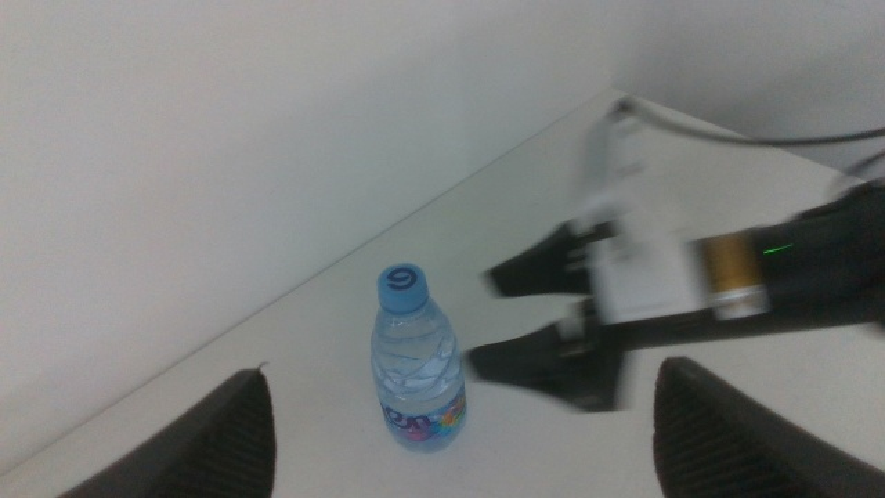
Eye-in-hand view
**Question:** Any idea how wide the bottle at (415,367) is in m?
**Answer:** About 0.061 metres

